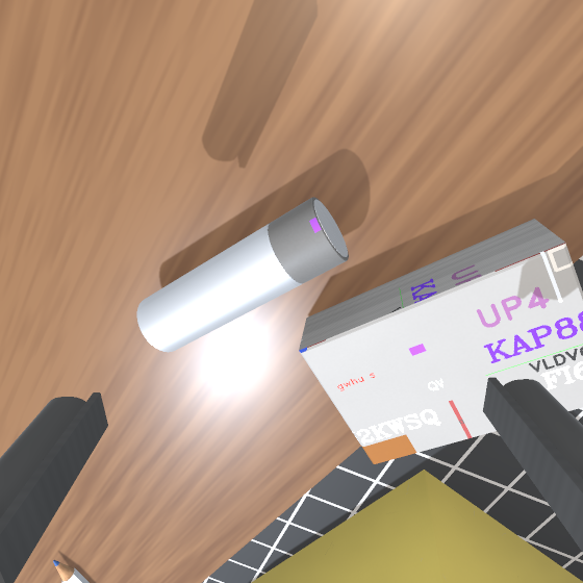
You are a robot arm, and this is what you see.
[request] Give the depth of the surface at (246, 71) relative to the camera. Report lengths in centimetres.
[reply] ~11.4 centimetres
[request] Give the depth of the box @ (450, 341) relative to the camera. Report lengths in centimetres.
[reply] ~11.7 centimetres
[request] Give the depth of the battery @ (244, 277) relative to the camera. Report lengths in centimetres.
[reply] ~11.9 centimetres
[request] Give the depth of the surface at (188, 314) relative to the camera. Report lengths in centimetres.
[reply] ~12.8 centimetres
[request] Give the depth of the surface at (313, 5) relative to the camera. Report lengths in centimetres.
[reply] ~10.5 centimetres
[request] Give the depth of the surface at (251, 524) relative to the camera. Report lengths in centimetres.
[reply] ~20.4 centimetres
